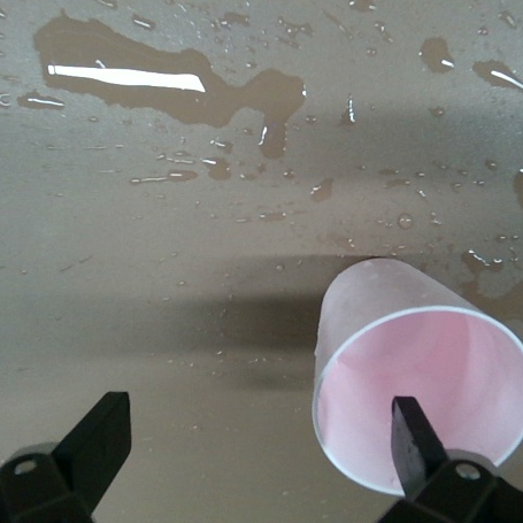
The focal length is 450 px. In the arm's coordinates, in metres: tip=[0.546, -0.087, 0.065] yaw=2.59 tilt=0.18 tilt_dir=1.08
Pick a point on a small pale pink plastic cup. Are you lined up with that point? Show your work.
Small pale pink plastic cup: pixel (397, 336)
Spot straight below the gripper: (268, 332)
Gap right in the image ≈ 0.067 m
Gap up in the image ≈ 0.000 m
Image right, in the arm's axes = (cos(yaw), sin(yaw)) = (cos(2.59), sin(2.59)) = (-0.852, 0.524)
Image up, in the arm's axes = (-sin(yaw), cos(yaw)) = (-0.524, -0.852)
Move = gap right × image right + gap up × image up = 0.067 × (-0.852, 0.524) + 0.000 × (-0.524, -0.852) = (-0.057, 0.035) m
New position = tip + move = (0.546, -0.087) + (-0.057, 0.035) = (0.489, -0.052) m
Length of the move = √((-0.057)² + 0.035²) = 0.067 m
Lined up (within 0.02 m)? 0.067 ≥ 0.02, so no
